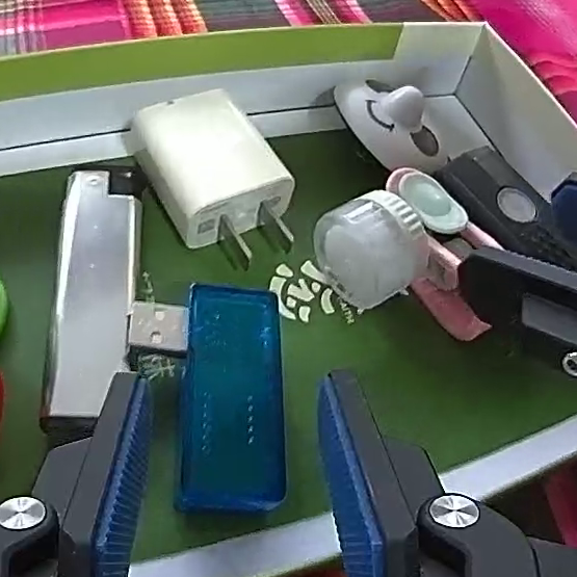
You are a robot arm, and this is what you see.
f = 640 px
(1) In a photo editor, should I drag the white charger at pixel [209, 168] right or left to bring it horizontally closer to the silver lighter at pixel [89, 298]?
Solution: Left.
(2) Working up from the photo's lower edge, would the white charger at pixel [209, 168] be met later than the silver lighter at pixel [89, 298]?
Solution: Yes.
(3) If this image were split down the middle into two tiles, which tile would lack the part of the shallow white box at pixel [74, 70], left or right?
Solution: Right.
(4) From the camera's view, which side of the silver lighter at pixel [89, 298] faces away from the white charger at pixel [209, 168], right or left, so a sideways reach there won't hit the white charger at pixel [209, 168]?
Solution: Left.
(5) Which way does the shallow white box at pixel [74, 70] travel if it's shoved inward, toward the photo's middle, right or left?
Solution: Right.
